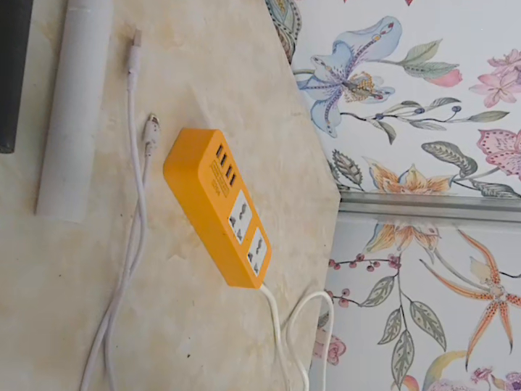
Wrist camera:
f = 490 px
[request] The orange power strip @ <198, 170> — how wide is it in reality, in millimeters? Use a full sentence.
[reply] The orange power strip @ <198, 170> is approximately 57mm in width.
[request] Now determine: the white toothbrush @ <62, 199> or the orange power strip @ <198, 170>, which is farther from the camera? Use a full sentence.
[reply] Out of the white toothbrush @ <62, 199> and the orange power strip @ <198, 170>, the one further from the camera is the orange power strip.
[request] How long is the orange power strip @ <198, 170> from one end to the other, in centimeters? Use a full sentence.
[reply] The real-world length of the orange power strip @ <198, 170> comes to approximately 15.4cm.
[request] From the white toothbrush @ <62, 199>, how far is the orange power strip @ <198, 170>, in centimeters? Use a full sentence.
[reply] The Euclidean distance from the white toothbrush @ <62, 199> to the orange power strip @ <198, 170> measures 11.7cm.
